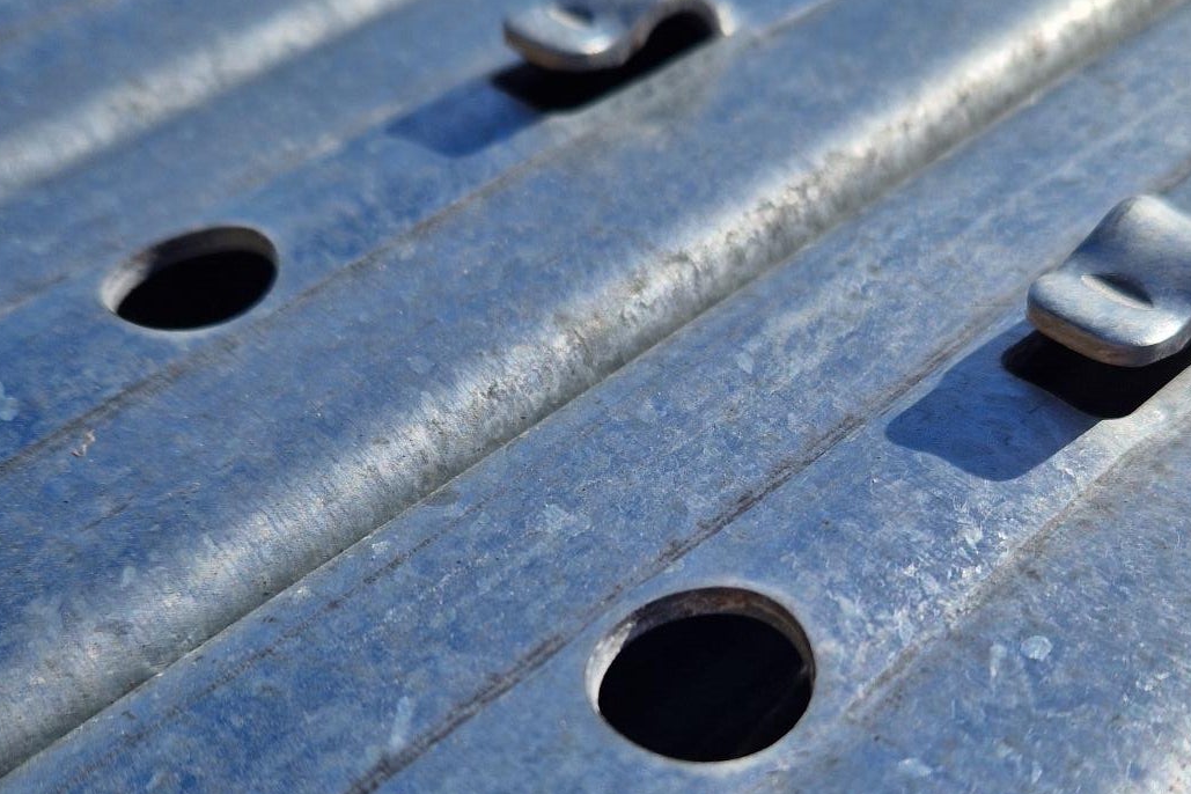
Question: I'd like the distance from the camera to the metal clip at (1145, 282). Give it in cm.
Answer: around 20.3 cm

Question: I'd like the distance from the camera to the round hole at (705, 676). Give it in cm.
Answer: around 20.0 cm

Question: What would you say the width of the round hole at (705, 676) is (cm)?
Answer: around 1.9 cm

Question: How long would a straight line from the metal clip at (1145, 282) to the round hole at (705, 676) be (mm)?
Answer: around 50 mm

